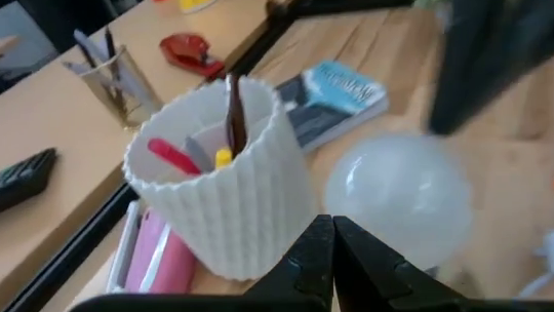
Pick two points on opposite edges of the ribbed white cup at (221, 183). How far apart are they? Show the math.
Physical size: about 10.5 cm
Opposite edges: (173, 228), (288, 121)
Apparent size = sqrt((288 - 173)^2 + (228 - 121)^2) = 157 px
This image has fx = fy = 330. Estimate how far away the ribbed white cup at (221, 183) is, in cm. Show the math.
Depth = focal length * physical size / apparent size = 330 * 10.5 / 157 = 22.1 cm
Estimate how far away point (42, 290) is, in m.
0.32
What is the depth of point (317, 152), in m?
0.36
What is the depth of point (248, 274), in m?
0.26
